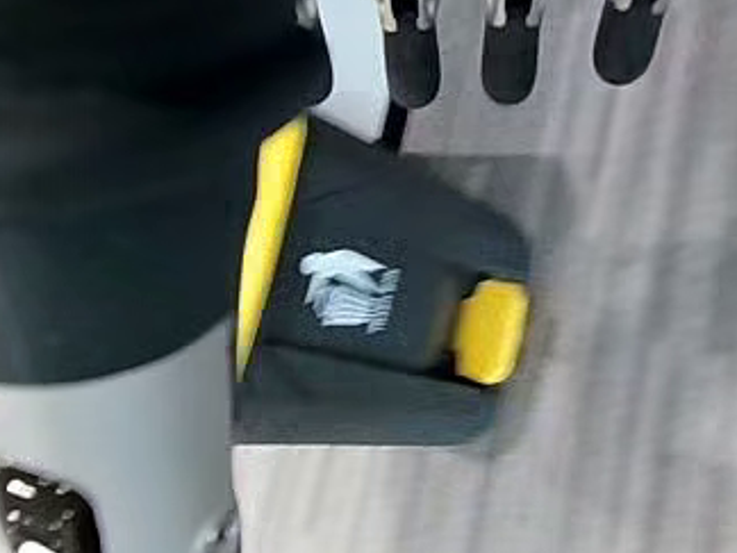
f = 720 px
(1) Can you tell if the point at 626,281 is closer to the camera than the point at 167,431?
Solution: no
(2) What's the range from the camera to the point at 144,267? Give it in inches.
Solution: 2.6 inches
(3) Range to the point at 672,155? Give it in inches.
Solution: 29.3 inches
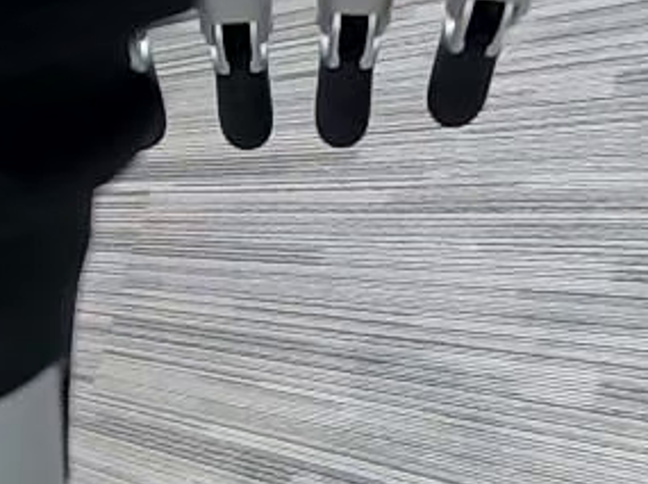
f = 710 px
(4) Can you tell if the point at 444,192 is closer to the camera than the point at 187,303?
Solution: yes
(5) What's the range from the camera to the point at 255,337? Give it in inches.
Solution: 32.1 inches
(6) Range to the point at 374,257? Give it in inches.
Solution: 30.6 inches
